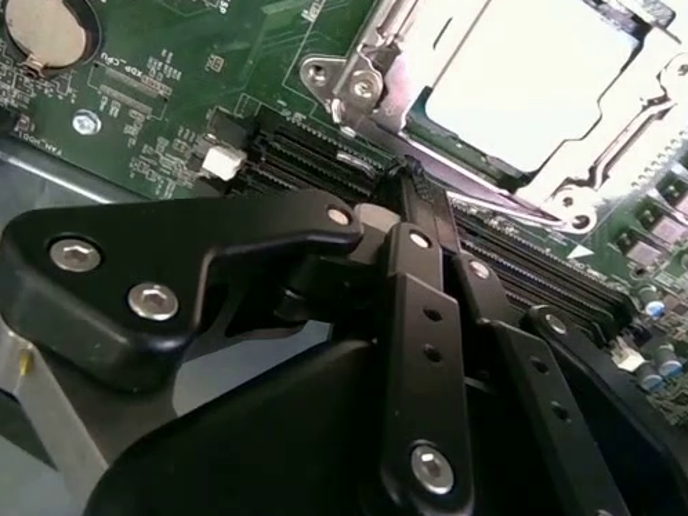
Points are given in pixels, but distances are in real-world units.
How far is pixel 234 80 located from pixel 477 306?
0.307 ft

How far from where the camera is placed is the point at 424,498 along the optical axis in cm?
6.0

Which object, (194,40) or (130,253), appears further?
(194,40)

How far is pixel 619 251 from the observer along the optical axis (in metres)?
0.179

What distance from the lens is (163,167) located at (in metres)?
0.170

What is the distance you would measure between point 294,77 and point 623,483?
0.404 ft

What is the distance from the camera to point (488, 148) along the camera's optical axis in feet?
0.496

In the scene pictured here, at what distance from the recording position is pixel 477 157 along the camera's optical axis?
0.517ft

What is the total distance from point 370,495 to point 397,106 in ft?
0.354

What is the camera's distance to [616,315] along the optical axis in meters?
0.187

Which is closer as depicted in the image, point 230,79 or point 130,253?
point 130,253

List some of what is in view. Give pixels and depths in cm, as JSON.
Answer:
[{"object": "cpu", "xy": [531, 64], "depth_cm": 13.7}, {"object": "socket", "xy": [386, 35], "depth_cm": 13.6}, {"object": "coin cell battery", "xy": [46, 26], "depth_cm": 14.1}]

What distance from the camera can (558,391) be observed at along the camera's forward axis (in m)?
0.088

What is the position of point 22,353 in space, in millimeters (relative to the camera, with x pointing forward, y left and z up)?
(75, 43, -13)

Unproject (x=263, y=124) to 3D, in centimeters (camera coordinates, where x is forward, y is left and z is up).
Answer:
(15.1, 2.2, 3.7)

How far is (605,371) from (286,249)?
0.068 metres

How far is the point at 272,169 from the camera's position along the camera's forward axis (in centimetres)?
16.2

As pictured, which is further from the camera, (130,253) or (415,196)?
(415,196)
